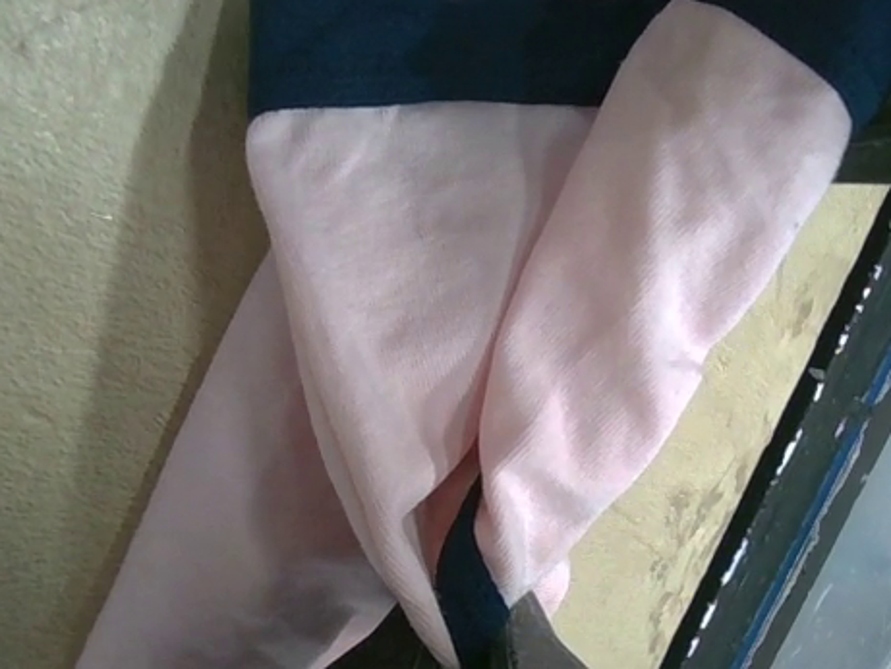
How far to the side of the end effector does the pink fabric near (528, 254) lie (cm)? 0.8 cm right
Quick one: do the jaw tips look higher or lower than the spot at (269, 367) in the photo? lower
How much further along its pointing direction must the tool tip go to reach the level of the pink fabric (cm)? 0.6 cm
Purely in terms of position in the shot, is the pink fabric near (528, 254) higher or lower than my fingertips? higher
